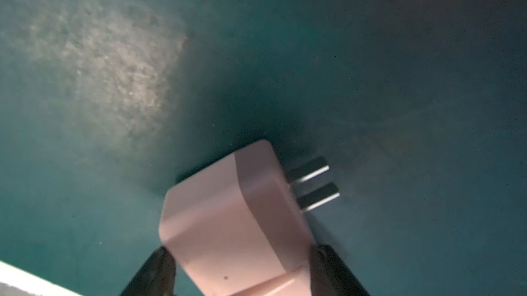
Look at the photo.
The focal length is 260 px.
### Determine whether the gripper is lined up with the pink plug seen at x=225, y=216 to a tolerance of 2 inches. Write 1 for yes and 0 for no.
1

